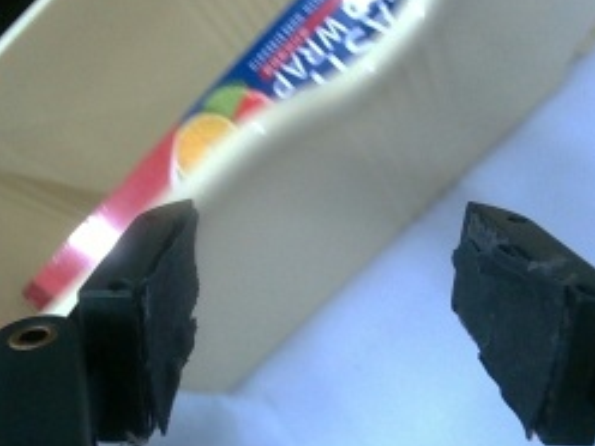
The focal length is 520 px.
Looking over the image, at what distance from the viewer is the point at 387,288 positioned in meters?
0.28

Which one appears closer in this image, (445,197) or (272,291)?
(272,291)

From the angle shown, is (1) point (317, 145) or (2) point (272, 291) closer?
(1) point (317, 145)

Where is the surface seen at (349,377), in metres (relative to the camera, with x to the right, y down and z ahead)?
(0.027, 0.081, 0.274)

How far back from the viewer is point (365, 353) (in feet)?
0.90

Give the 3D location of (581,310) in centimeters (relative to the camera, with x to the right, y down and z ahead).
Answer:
(3.7, 1.1, 6.9)

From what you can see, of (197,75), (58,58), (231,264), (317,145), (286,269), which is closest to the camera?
(317,145)

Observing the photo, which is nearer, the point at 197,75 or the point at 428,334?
the point at 428,334

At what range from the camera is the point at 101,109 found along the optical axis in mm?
297

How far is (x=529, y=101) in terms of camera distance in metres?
0.28

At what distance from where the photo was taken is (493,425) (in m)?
0.24

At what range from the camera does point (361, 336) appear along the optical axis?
27.9cm

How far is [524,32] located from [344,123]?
0.10 meters

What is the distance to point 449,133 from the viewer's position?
9.65 inches

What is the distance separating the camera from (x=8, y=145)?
0.28m

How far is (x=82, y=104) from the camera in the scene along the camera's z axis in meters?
0.29

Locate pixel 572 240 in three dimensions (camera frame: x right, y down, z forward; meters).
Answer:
(0.130, 0.008, 0.253)

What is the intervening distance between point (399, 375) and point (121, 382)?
21.3 cm

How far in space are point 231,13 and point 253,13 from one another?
14 mm

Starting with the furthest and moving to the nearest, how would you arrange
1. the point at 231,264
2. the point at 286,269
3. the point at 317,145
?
the point at 286,269, the point at 231,264, the point at 317,145

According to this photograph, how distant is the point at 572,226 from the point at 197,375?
7.78 inches

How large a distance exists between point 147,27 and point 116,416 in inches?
10.03

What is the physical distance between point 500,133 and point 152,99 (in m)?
0.20
